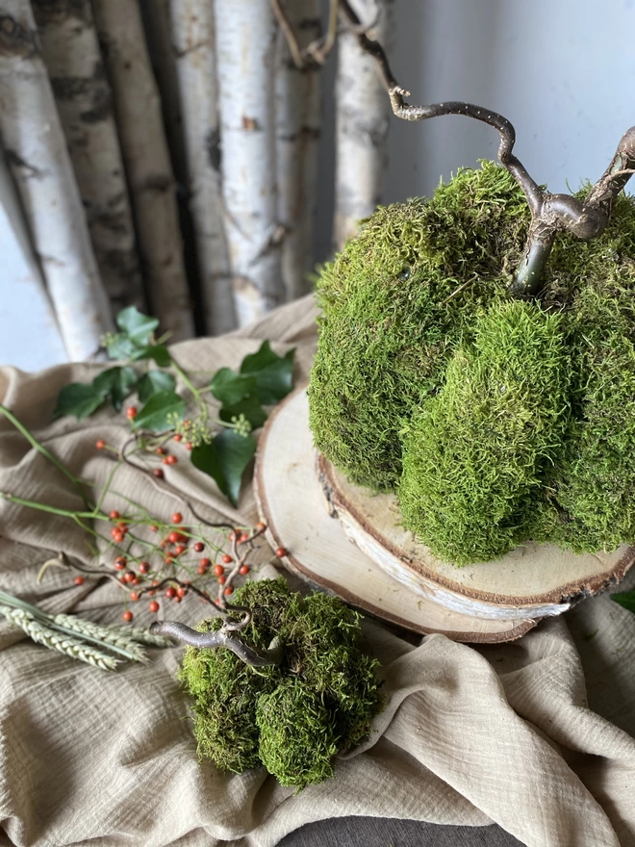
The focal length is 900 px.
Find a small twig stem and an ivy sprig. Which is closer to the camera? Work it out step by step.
Small twig stem: pixel (220, 642), depth ≈ 51.1 cm
Ivy sprig: pixel (170, 408), depth ≈ 71.8 cm
Depths: 51.1 < 71.8
Closer: small twig stem
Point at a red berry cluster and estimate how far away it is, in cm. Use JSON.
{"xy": [173, 551], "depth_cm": 66.2}
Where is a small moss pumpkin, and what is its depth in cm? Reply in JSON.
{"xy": [287, 691], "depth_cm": 52.9}
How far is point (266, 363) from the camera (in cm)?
75.7
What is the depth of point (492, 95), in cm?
62.0
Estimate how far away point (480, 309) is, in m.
0.518
